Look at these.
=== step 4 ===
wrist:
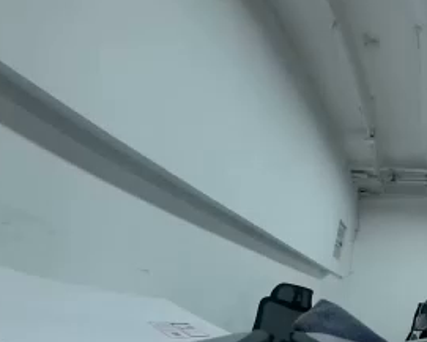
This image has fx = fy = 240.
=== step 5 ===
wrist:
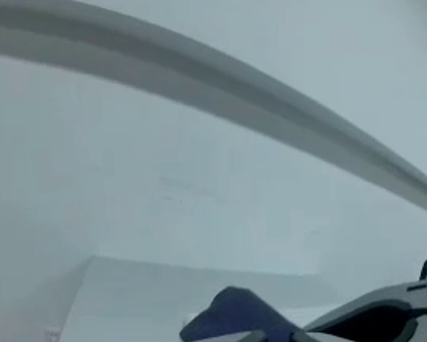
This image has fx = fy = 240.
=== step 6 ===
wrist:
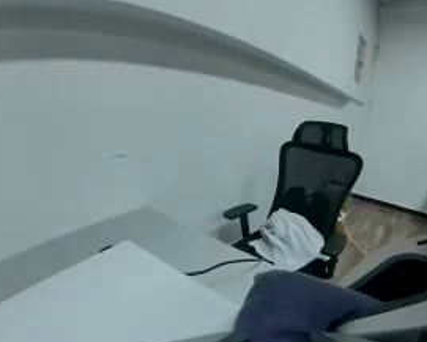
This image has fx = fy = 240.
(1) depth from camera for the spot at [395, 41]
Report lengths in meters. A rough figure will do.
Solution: 2.6 m
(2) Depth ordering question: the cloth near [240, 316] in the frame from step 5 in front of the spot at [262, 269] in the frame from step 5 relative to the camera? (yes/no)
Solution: yes
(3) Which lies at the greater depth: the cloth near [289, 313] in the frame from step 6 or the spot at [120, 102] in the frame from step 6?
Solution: the spot at [120, 102] in the frame from step 6
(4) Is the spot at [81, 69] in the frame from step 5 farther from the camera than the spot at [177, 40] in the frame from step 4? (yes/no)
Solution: no
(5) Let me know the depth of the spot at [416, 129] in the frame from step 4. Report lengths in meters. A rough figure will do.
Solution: 2.3 m
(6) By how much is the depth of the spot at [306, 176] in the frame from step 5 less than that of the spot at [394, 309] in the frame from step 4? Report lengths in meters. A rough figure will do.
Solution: 1.4 m
